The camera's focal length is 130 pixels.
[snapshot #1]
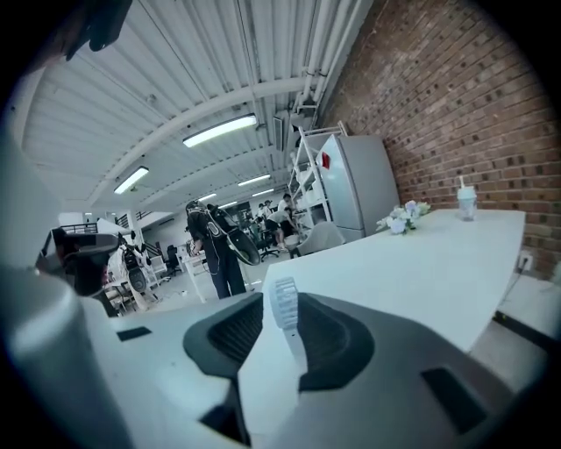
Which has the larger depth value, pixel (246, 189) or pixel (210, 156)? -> That's pixel (246, 189).
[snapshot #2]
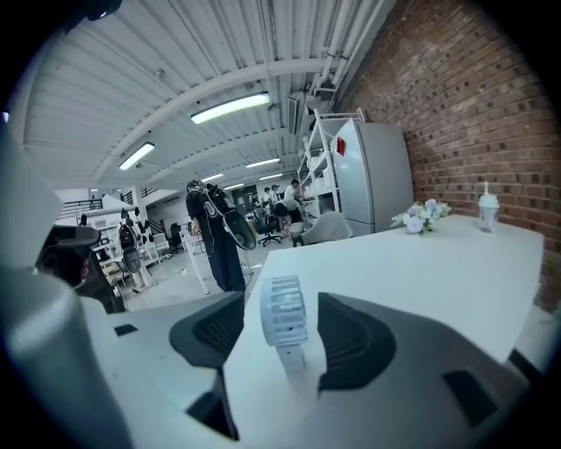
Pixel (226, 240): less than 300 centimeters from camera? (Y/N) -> Y.
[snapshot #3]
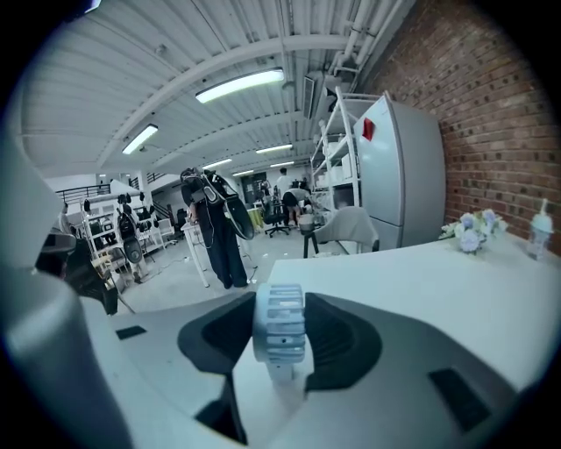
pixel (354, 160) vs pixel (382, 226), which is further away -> Pixel (354, 160) lies farther out.
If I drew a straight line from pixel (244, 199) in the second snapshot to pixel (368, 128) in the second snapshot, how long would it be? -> Close to 418 centimeters.
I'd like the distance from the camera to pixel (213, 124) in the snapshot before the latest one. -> The depth is 224 centimeters.
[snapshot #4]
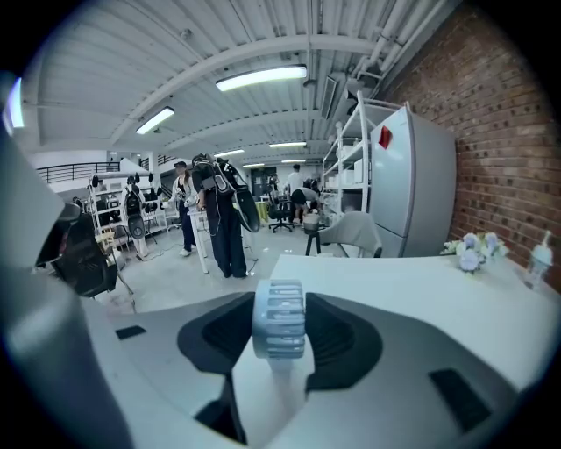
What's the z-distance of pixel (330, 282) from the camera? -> It's about 30 centimeters away.
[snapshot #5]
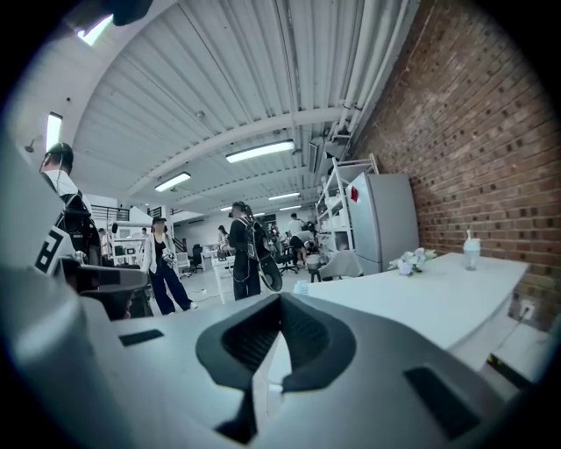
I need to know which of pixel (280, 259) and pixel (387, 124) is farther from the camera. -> Pixel (280, 259) is the more distant one.
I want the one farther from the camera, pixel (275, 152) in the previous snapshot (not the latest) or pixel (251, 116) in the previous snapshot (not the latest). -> Pixel (275, 152) in the previous snapshot (not the latest) is farther.
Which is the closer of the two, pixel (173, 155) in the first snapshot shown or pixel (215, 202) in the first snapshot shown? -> Pixel (173, 155) in the first snapshot shown is in front.
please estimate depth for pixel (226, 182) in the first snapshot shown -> Maybe 424 centimeters.
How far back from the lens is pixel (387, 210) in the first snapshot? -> The depth is 102 centimeters.
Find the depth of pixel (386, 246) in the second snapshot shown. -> It's about 42 centimeters away.
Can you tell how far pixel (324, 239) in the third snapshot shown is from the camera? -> Roughly 103 centimeters from the viewpoint.
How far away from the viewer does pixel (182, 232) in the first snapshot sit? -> That's 393 centimeters.
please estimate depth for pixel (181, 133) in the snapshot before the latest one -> It's about 285 centimeters away.
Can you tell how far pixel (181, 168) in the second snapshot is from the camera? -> Roughly 339 centimeters from the viewpoint.
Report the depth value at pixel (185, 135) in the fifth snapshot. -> Close to 172 centimeters.
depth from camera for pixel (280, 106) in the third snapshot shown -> I'd say 236 centimeters.
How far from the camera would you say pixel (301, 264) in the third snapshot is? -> Depth: 40 centimeters.
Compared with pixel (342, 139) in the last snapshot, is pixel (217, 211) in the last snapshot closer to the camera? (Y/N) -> N.
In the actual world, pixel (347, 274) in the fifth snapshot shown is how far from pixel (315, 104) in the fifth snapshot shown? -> About 243 centimeters apart.
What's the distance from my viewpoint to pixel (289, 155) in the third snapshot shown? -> About 427 centimeters from the camera.
